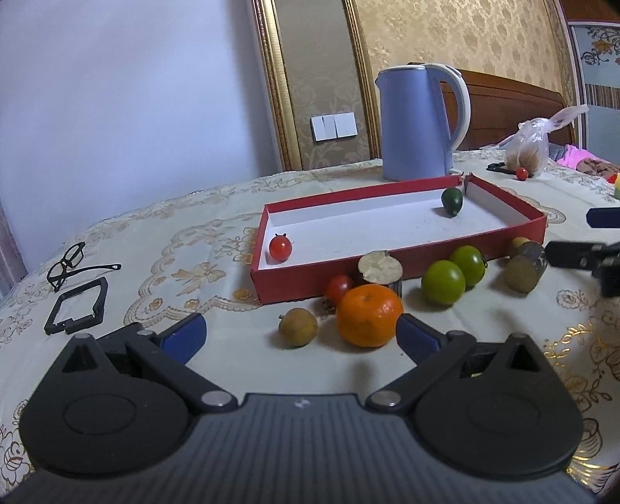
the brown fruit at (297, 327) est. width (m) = 0.03
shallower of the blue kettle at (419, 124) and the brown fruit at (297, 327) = brown fruit
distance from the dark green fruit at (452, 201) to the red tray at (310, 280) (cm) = 23
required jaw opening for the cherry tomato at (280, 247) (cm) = 3
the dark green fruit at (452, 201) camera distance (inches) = 13
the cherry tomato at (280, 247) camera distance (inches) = 12
